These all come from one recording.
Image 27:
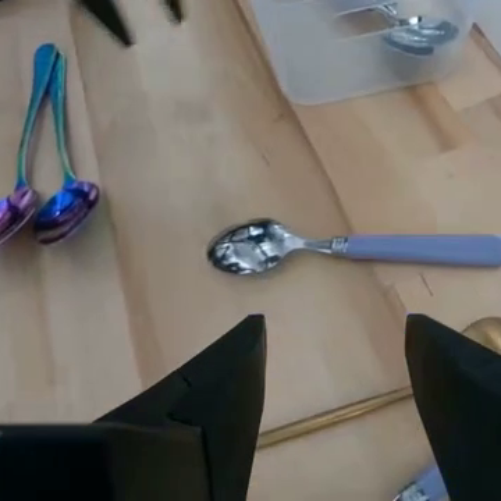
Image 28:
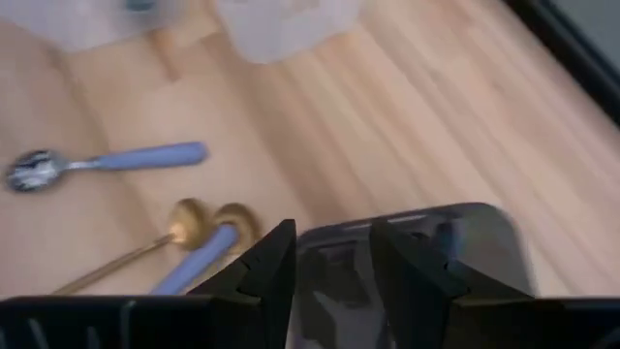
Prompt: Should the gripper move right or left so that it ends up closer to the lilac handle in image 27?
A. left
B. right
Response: B. right

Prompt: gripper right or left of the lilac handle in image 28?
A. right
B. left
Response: A. right

